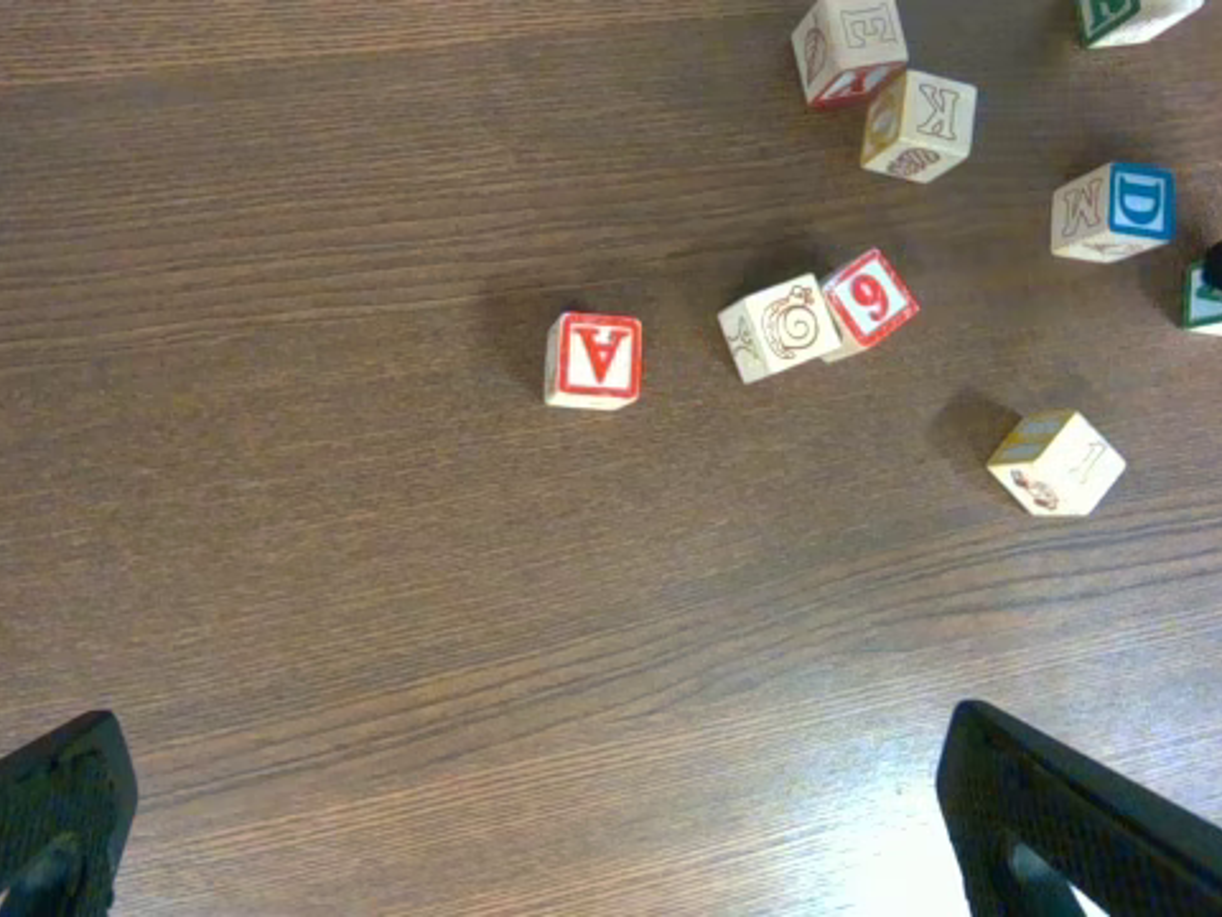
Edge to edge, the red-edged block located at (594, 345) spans 1.3 inches.
